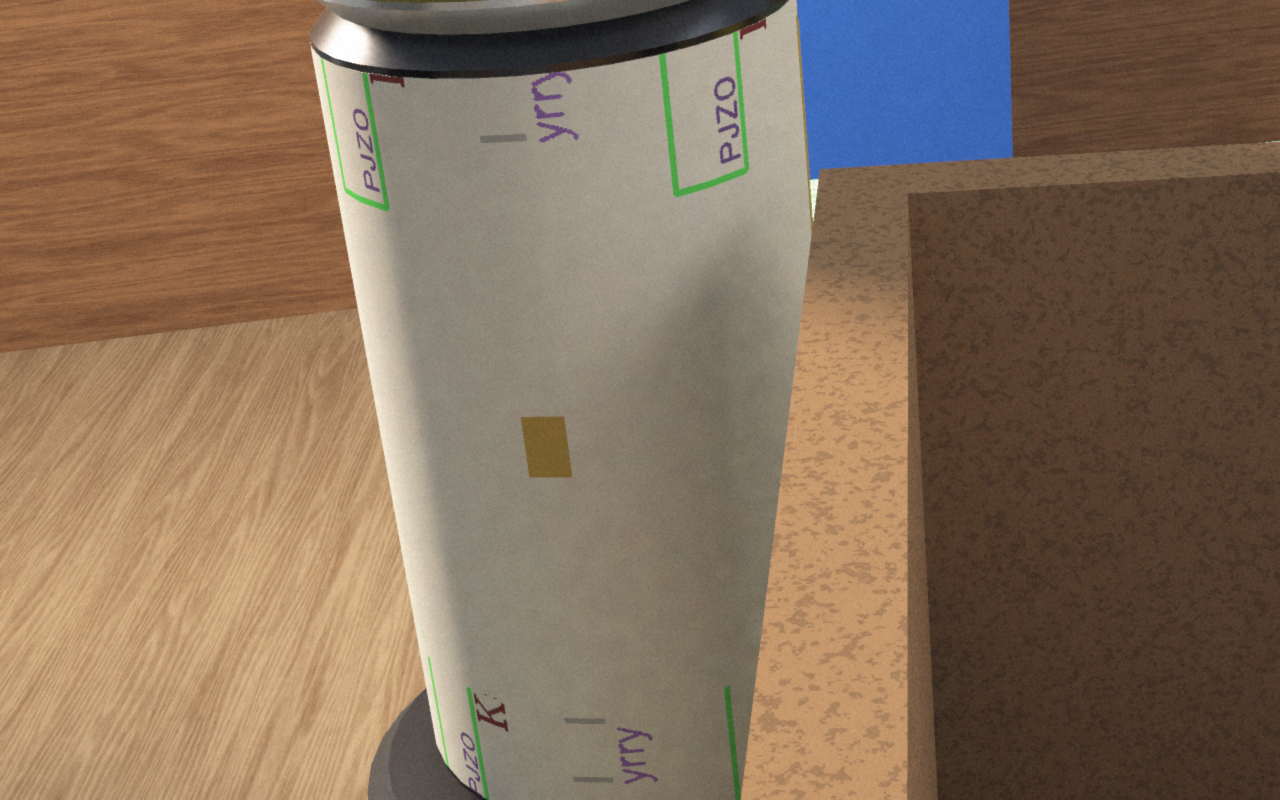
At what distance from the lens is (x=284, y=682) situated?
188.5 centimetres

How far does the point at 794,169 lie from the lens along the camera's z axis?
261 mm

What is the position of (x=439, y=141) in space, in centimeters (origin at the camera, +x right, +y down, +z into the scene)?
(-2.5, -3.2, 24.1)

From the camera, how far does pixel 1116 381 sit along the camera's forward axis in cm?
24.1

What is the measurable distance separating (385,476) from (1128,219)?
81.46 inches

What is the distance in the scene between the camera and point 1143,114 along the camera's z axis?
2725mm

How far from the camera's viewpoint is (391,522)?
2162mm

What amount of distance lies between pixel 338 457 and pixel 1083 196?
7.013 ft

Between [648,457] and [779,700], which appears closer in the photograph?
[779,700]

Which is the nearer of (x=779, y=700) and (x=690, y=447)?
(x=779, y=700)

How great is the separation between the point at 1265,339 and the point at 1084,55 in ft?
8.36

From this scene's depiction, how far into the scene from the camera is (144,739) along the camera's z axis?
5.975 feet

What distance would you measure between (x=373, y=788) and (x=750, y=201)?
0.12 meters

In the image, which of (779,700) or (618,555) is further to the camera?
(618,555)

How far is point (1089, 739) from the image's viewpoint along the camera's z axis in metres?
0.26

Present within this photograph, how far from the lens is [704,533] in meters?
0.27

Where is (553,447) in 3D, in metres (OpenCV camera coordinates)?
(-0.011, 0.006, 0.257)

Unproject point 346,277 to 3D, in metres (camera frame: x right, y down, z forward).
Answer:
(-0.413, -0.172, 2.739)

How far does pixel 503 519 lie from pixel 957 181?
0.251ft

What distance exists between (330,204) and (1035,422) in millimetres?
2509

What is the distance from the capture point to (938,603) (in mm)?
257
